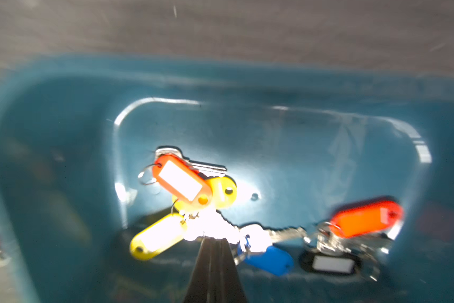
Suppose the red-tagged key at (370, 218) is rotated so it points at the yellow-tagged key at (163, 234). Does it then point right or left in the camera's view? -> left
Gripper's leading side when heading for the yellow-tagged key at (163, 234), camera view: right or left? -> left
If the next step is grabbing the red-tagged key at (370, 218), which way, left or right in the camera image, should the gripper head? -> right
